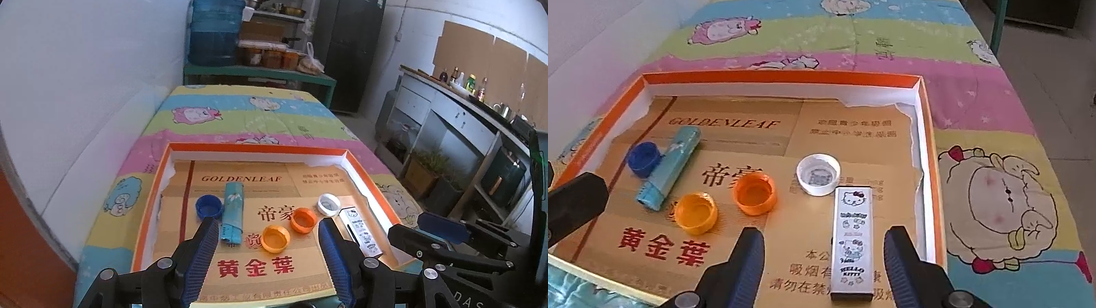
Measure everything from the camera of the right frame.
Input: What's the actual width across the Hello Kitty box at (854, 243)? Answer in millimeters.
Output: 25 millimeters
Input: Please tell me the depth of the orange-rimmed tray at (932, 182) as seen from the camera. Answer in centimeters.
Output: 22.0 centimeters
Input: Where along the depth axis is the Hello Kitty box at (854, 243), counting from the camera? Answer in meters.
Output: 0.201 meters
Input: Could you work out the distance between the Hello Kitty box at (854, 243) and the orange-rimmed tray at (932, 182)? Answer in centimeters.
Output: 6.7 centimeters
